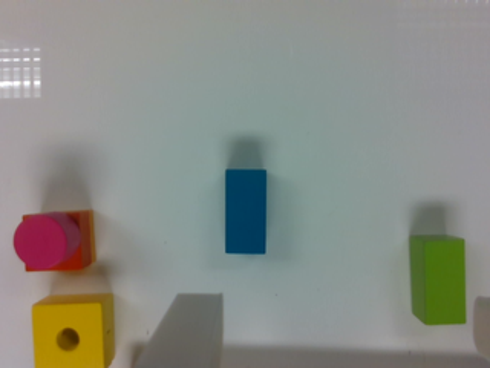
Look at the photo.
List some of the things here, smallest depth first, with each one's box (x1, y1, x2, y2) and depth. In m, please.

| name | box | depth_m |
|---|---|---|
| pink cylinder | [14, 212, 81, 270] | 0.304 |
| green rectangular block | [410, 236, 467, 325] | 0.325 |
| blue rectangular block | [225, 169, 266, 255] | 0.327 |
| orange block | [26, 210, 96, 271] | 0.338 |
| yellow block with hole | [32, 294, 115, 368] | 0.345 |

